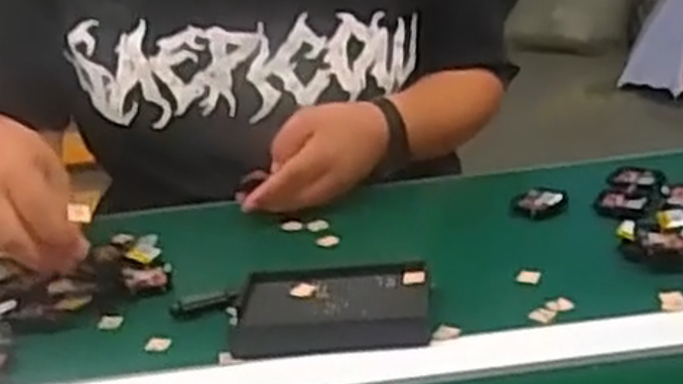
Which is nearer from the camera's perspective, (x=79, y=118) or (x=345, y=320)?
(x=345, y=320)

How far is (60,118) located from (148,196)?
11.8cm

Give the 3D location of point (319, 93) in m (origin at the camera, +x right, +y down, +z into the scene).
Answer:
(-0.021, -0.097, 1.030)

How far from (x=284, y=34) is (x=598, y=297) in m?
0.428

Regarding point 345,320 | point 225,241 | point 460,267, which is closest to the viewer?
point 345,320

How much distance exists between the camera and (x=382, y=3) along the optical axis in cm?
102.1

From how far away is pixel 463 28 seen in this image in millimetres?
1078

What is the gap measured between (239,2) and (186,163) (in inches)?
6.84

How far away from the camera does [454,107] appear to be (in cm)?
114.1

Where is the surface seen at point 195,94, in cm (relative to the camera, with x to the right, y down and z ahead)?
(-14.3, -9.5, 103.8)

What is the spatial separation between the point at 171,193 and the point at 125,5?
0.196 meters

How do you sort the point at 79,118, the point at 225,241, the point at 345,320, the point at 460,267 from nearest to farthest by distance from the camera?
the point at 345,320
the point at 460,267
the point at 225,241
the point at 79,118

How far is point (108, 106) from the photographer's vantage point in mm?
1043

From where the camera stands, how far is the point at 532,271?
78.0 cm

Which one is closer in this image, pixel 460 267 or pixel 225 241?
pixel 460 267

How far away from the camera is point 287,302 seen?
29.63 inches

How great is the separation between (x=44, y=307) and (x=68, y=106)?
1.088 feet

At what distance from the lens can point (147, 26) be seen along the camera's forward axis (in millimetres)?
1020

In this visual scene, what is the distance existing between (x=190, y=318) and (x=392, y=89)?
385 mm

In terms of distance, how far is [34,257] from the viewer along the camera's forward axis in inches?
29.58

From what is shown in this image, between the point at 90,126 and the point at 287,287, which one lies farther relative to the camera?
the point at 90,126

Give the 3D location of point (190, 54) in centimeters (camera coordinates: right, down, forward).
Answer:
(-14.5, -13.3, 102.4)

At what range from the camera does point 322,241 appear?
2.904ft
